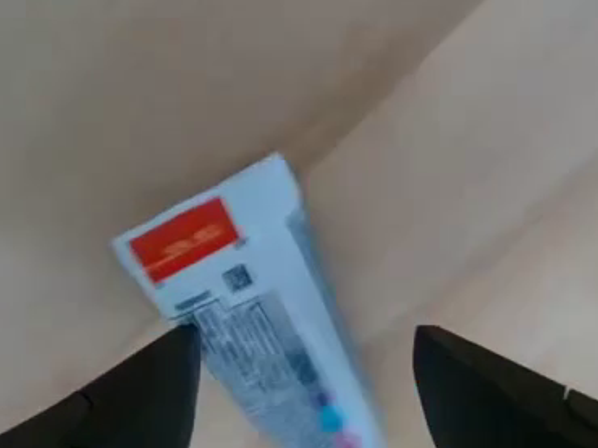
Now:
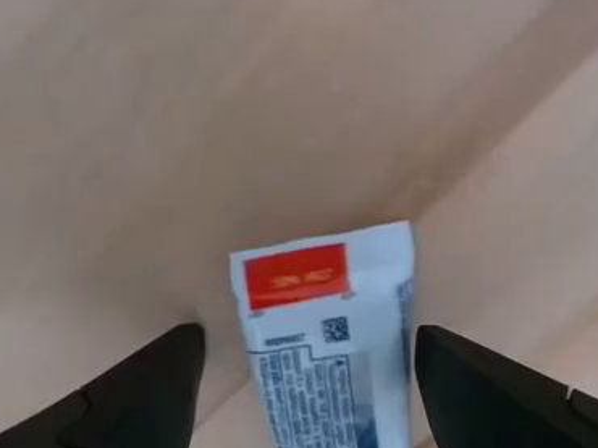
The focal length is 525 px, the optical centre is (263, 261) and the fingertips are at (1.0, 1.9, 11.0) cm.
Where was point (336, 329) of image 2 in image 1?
[238, 277]
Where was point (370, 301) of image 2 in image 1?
[264, 242]
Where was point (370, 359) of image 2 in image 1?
[281, 295]
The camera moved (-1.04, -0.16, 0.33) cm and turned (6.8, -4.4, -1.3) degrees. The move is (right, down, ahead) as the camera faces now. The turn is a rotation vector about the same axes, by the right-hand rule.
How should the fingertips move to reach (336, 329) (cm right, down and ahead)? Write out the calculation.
Match in image 1: (238, 277)
Lens distortion: small
Corrected for the turn = (238, 277) rotated by (-6.8, 4.4, 1.3) degrees = (277, 340)
Disparity in x = 277 - 336 = -59 px
Pixels from centre = 277 - 263 = 14 px
Depth = (focal length * move right - pixels from centre * move ahead) / disparity = (525 * (-1.04) - 14 * 0.33) / (-59) = (-546 - 4.62) / (-59) = -550.62 / (-59) = 9.3 cm
Right of the camera = (x - centre x) * depth / focal length = (336 - 263) * 9.3 / 525 = 1.3 cm
Down from the camera = (y - centre y) * depth / focal length = (329 - 261) * 9.3 / 525 = 1.2 cm
From the fingertips = (right, down, depth) - fingertips = (1.3, 1.2, 9.3) - (1.0, 1.9, 11.0) = (0.3, -0.7, -1.7) cm
Between the fingers? maybe
